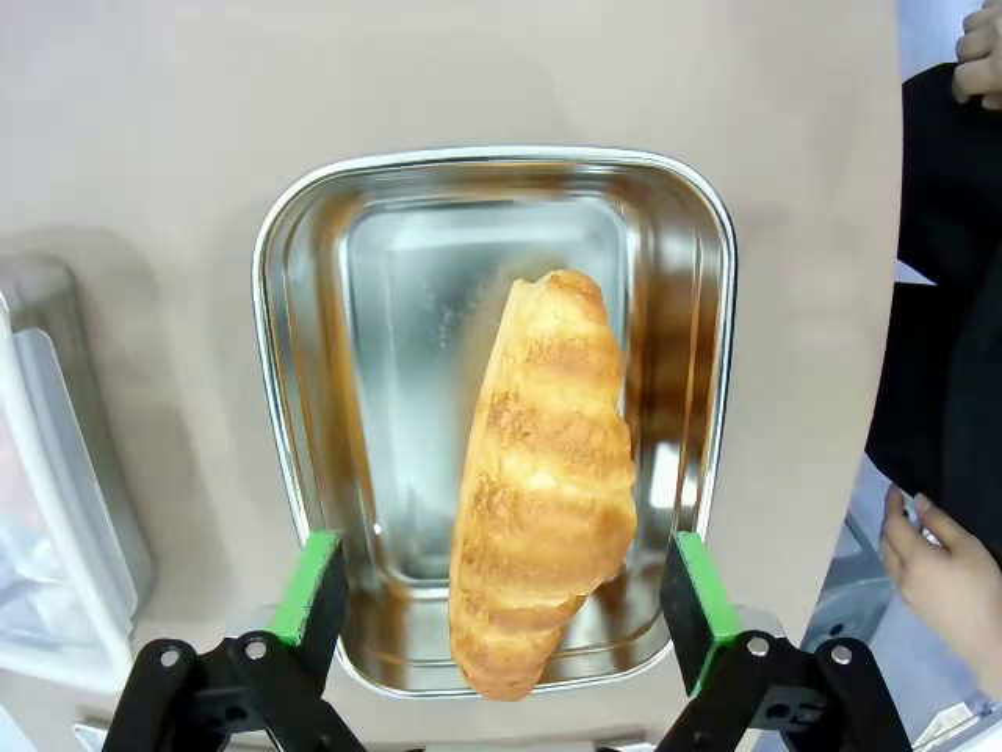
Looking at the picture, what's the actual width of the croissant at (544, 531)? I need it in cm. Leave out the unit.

4.8

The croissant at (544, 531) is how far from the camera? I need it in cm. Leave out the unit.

14.8

